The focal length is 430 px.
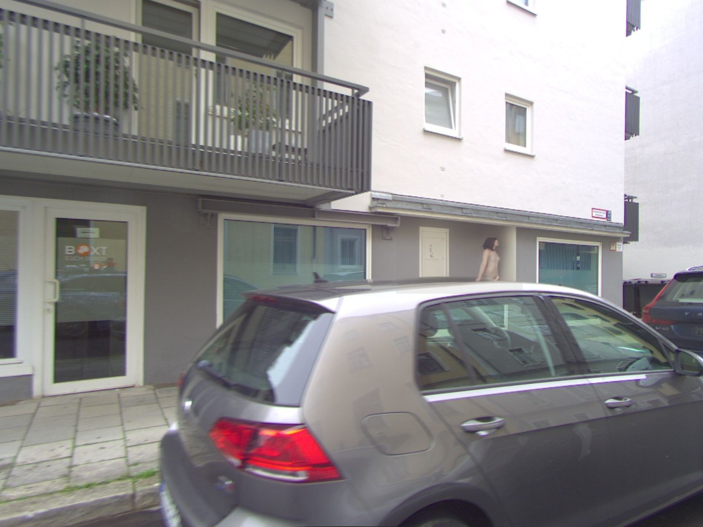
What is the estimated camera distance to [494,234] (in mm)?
8218

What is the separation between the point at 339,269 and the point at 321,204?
1.06 metres

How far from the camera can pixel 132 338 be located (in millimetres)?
5020

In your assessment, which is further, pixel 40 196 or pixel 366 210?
pixel 366 210

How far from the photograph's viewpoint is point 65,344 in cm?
897

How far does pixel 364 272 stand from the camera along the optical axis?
671 cm

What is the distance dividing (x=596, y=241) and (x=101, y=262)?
32.5 feet

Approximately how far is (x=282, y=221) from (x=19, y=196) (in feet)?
9.57

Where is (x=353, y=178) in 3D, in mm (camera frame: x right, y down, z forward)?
(25, -913, 4876)

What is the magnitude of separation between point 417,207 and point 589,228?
16.1ft

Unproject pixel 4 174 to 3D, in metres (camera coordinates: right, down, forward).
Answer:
(-3.47, -0.86, 4.32)

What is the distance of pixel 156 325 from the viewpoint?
202 inches

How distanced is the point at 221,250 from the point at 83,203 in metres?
1.66

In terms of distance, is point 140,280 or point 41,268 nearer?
point 41,268

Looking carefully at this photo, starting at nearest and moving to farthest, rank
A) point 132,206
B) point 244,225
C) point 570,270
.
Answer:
point 132,206 < point 244,225 < point 570,270

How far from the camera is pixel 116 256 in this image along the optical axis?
5.03 meters

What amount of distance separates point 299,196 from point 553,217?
5919 millimetres

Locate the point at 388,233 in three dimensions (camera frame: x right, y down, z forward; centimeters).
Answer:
(59, -46, 693)

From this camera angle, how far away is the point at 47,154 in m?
3.37

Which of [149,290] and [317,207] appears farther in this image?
[317,207]

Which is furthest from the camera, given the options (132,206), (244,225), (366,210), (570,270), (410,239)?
(570,270)

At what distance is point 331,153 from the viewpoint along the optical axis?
4842 millimetres

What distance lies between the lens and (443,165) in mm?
7493
